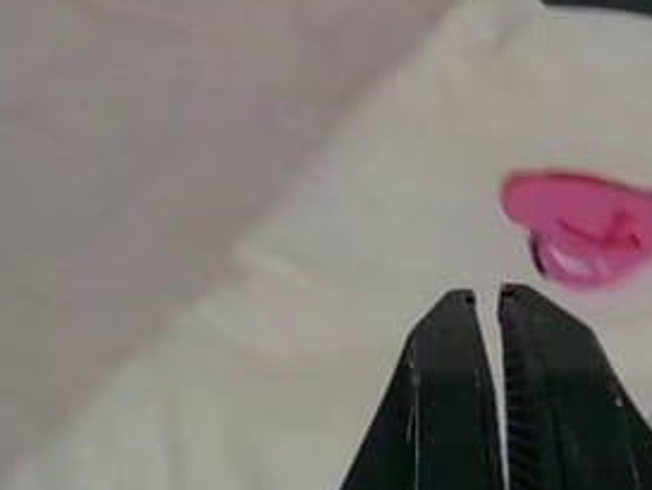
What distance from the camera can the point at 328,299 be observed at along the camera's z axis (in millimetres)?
334

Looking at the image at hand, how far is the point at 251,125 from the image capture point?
19.75 inches

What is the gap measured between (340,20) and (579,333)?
0.490 m

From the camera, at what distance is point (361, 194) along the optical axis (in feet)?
1.219

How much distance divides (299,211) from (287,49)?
0.670 feet

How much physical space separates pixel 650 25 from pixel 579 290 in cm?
16.8

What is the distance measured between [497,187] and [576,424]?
0.943 feet

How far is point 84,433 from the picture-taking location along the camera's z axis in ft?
1.007

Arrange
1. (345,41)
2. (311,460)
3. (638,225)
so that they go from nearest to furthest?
(311,460) < (638,225) < (345,41)

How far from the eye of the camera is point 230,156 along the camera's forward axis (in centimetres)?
48.7

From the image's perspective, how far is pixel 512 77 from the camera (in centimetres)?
40.9

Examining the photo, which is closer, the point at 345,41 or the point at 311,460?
the point at 311,460

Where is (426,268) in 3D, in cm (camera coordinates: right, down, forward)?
(3.5, 0.8, 33.7)

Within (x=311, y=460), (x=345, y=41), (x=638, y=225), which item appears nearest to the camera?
(x=311, y=460)

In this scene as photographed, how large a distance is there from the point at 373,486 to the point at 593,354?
2.6 cm

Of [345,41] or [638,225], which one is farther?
[345,41]

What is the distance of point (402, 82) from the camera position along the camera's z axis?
0.417 m

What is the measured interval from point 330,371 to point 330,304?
3.1cm

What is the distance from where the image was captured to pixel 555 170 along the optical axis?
14.36 inches

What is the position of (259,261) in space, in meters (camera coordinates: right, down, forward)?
(-0.024, 0.006, 0.358)

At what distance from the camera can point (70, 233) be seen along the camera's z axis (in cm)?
47.2

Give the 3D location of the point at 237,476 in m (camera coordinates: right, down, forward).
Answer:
(-0.025, 0.067, 0.285)
